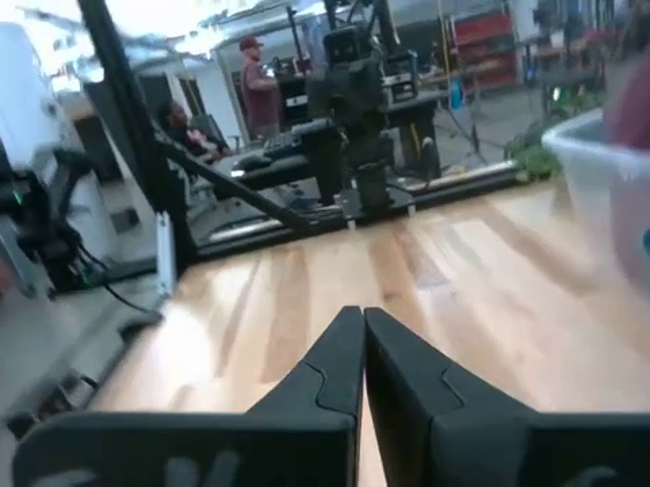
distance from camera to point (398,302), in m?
0.497
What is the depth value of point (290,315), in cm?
53.3
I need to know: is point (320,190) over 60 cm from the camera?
Yes.
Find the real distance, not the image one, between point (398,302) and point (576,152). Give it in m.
0.230
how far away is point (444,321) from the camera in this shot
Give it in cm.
44.0
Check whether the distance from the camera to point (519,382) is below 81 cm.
Yes.
